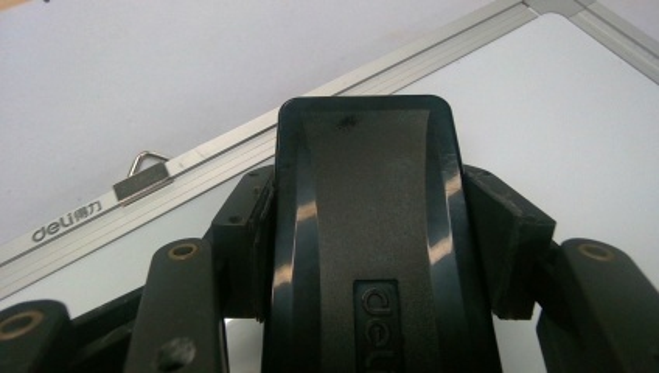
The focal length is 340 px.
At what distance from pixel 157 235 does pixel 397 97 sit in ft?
0.284

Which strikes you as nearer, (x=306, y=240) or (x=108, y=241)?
(x=306, y=240)

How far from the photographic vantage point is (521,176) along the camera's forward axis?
0.115 m

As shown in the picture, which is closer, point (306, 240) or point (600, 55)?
point (306, 240)

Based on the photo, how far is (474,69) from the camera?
0.139 meters

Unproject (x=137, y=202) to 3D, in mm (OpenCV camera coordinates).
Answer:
(-63, 6, 110)

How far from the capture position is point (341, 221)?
7.7cm

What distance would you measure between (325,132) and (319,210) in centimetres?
2.3

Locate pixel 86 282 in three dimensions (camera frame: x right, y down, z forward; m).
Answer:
(-0.074, 0.030, 0.103)

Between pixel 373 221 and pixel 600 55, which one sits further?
pixel 600 55

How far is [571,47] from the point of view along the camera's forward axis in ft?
0.472

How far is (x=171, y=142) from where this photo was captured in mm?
135

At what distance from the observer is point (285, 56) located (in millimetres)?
153

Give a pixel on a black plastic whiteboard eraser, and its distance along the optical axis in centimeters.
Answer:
(366, 226), 7.7 centimeters

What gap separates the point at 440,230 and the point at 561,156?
0.243ft

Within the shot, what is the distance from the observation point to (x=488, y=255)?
0.242 feet

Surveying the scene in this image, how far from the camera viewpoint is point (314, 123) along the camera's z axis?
9.2 centimetres

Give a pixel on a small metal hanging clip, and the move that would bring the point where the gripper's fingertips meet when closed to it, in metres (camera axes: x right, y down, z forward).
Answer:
(143, 177), offset (-0.072, -0.009, 0.000)
